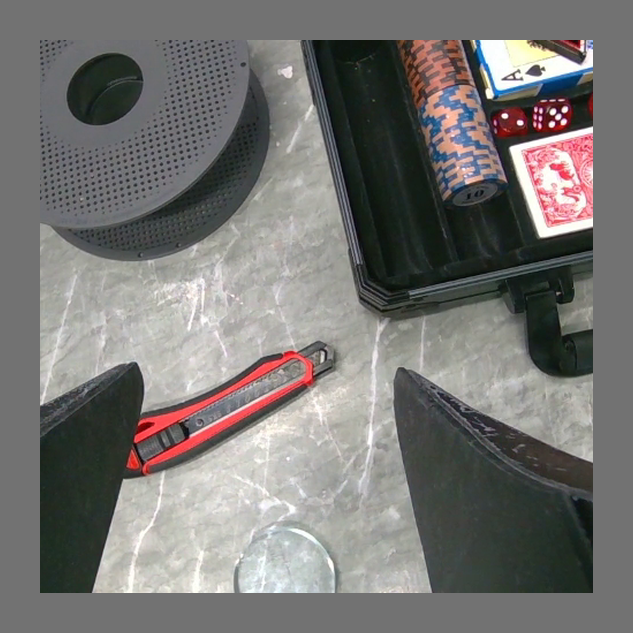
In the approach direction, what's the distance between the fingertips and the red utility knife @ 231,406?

0.079 m

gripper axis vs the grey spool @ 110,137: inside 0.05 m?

no

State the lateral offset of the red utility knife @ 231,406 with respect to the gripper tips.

0.030 m left

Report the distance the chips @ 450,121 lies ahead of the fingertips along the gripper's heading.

0.208 m

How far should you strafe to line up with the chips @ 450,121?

0.105 m right

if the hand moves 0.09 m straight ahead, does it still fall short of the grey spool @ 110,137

yes

